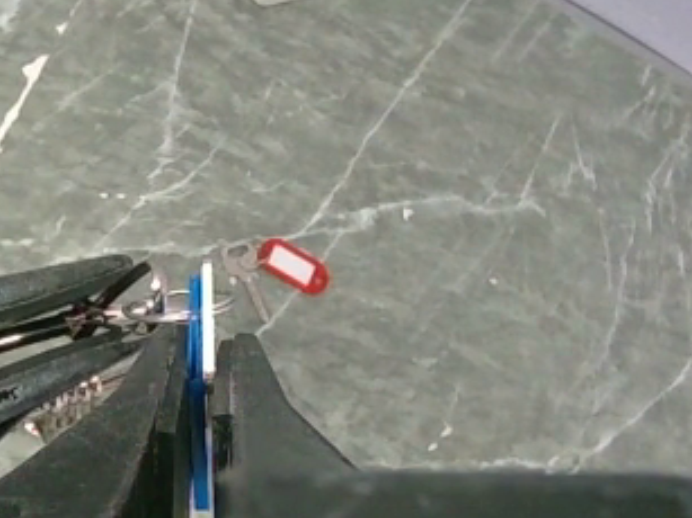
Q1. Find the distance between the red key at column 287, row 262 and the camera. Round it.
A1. Approximately 22 inches

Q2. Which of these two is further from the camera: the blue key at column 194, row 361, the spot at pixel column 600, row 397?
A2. The spot at pixel column 600, row 397

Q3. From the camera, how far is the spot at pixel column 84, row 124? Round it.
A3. Approximately 21 inches

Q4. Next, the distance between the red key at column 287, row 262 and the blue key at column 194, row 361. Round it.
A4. Approximately 17 inches

